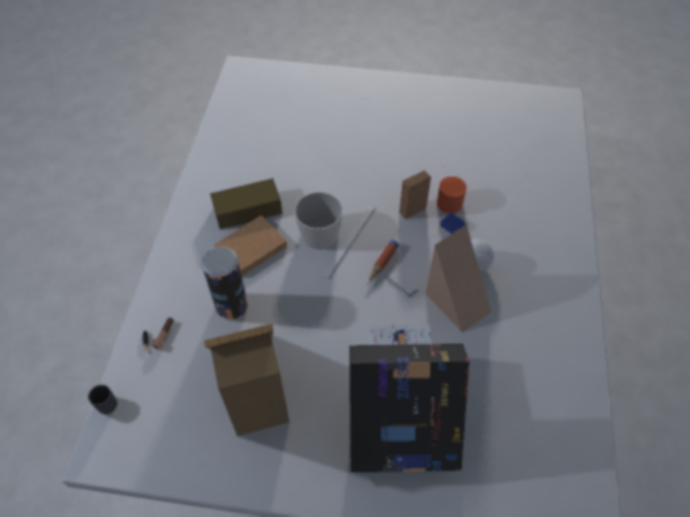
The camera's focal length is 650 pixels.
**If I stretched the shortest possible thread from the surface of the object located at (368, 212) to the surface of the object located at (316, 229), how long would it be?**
around 1.4 cm

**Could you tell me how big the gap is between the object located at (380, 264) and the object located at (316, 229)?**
around 8.1 cm

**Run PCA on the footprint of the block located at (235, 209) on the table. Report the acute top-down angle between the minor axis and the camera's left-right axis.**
around 72 degrees

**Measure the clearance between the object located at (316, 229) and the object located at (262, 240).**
around 2.6 cm

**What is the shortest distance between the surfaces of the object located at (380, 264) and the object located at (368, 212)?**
around 5.8 cm

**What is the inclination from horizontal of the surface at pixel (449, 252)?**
around 57 degrees

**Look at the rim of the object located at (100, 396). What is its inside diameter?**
around 2.9 cm

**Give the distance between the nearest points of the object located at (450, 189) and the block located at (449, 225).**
around 0.8 cm

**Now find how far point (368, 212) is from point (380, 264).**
around 12.6 cm

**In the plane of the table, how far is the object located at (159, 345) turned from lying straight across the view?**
around 73 degrees

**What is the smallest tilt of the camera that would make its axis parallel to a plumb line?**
around 35 degrees

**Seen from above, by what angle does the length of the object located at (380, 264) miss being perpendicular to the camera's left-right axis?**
around 31 degrees

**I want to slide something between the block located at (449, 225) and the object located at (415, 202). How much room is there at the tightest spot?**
around 4.2 cm

